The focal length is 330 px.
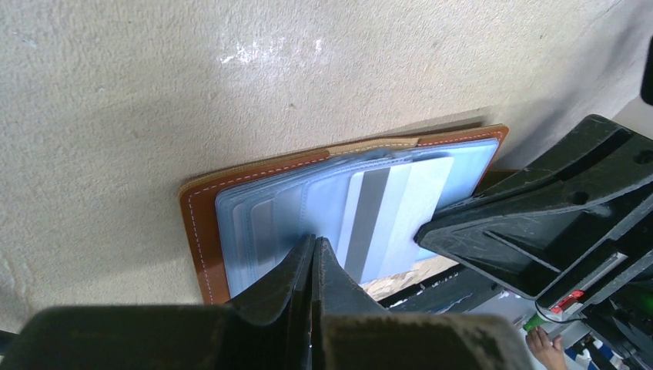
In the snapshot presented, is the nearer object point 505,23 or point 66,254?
point 66,254

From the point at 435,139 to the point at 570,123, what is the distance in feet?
0.487

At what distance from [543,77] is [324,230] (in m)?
0.145

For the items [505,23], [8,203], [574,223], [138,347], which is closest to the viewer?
[138,347]

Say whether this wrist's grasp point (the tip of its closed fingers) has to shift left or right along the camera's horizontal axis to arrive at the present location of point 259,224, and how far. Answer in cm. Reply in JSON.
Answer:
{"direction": "left", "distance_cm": 2.0}

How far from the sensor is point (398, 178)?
15.1 cm

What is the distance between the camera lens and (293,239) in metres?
0.144

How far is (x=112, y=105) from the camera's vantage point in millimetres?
85

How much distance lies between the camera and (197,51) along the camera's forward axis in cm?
8.7

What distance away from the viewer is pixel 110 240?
0.111 metres

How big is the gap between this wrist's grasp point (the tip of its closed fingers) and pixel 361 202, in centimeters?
2.8

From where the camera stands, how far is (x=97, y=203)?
0.329 ft

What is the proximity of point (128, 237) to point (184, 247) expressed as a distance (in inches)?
0.83

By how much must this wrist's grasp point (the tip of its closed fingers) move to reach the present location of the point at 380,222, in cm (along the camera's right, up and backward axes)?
(3.2, 0.7, -1.7)

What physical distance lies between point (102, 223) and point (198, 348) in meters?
0.097

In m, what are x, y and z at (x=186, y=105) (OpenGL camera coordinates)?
(-0.042, 0.024, -0.095)

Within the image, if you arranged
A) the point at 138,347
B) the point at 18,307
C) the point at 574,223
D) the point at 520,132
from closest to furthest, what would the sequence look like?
the point at 138,347, the point at 18,307, the point at 574,223, the point at 520,132

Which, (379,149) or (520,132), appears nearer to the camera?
(379,149)

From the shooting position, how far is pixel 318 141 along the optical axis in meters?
0.128

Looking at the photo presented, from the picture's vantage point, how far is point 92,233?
0.347ft

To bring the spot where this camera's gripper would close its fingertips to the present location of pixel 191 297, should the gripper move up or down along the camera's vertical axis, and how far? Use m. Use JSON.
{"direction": "down", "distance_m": 0.026}

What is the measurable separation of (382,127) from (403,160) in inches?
0.71

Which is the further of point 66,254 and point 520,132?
point 520,132

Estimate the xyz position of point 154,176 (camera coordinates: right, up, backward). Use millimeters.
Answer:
(-56, 4, -104)

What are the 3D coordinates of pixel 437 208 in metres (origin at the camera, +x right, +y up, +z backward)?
(0.059, -0.011, -0.183)

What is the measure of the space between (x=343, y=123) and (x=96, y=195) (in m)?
0.085

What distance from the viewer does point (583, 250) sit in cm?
17.2
